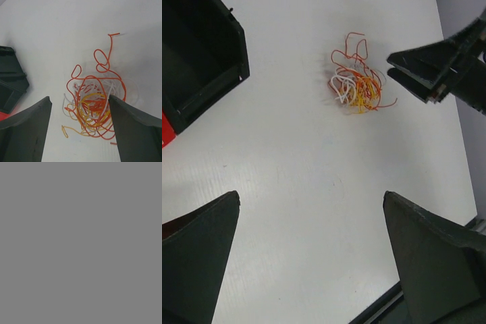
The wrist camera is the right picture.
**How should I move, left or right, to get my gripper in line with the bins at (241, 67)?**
From what I can see, left.

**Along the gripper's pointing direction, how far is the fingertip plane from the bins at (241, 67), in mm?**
208 mm forward.

